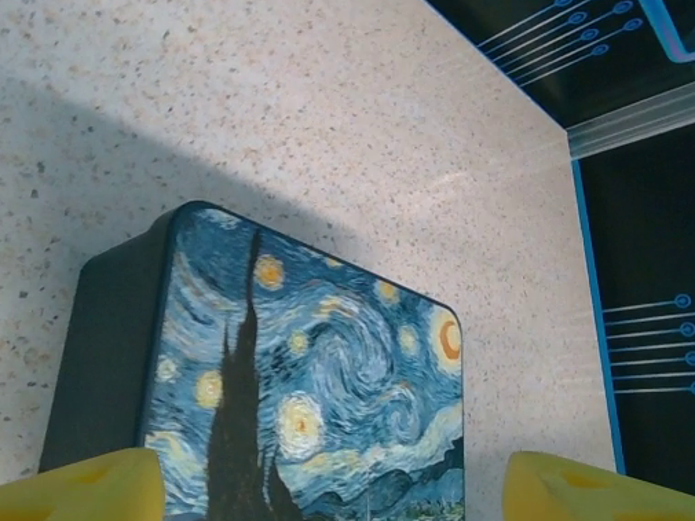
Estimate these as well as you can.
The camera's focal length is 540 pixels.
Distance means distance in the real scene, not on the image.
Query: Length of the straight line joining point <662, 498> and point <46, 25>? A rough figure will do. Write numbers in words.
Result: twenty-six centimetres
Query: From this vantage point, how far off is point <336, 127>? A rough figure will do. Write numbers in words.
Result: thirty-six centimetres
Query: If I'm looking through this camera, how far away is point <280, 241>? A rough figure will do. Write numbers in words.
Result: twenty centimetres
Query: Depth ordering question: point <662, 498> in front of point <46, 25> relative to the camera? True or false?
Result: true
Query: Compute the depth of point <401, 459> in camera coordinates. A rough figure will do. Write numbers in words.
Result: twenty-two centimetres
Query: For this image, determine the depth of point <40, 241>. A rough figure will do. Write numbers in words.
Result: twenty centimetres
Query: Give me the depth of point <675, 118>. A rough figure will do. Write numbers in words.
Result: seventy-three centimetres
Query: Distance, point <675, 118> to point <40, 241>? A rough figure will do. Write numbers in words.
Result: seventy-eight centimetres
